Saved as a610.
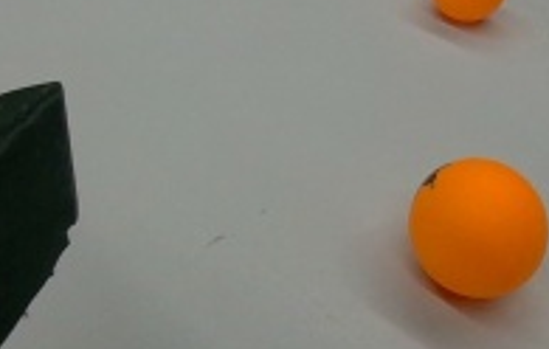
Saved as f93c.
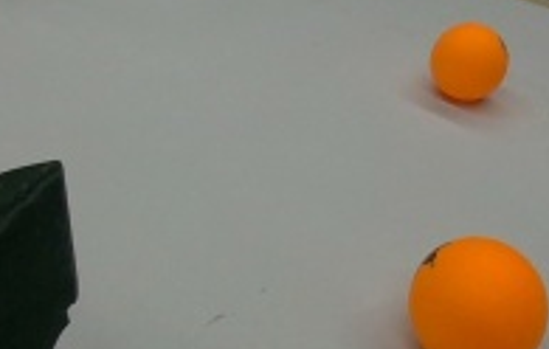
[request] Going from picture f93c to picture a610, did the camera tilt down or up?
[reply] down
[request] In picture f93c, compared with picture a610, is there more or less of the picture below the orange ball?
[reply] less
